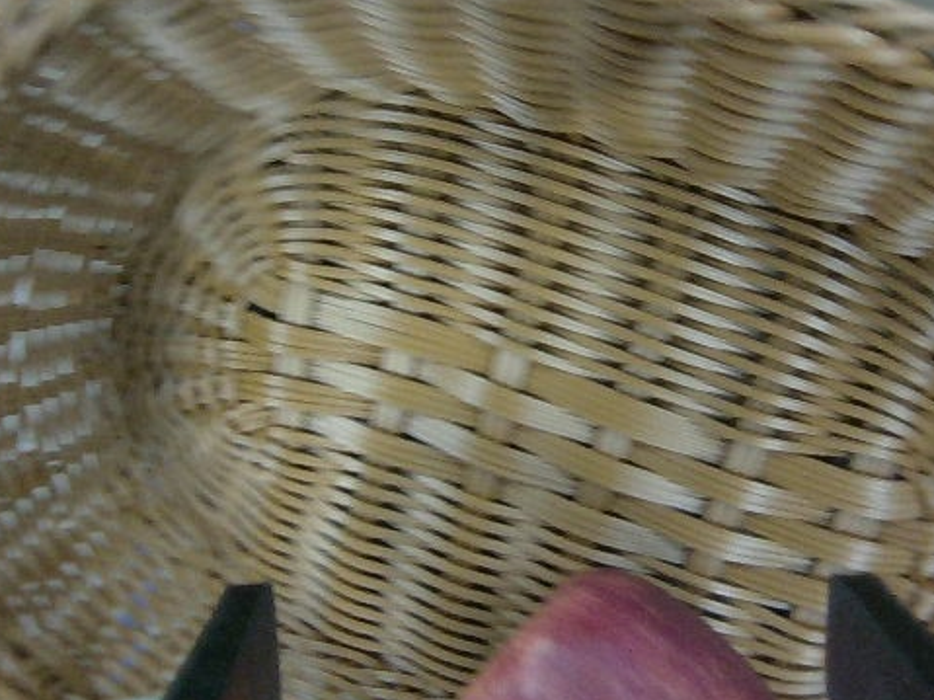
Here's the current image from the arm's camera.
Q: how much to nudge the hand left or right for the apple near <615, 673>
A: Right 0.019 m
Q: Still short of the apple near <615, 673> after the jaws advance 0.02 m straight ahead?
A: Yep
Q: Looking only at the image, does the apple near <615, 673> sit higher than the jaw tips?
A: Nope
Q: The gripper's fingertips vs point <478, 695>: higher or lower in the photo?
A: Higher
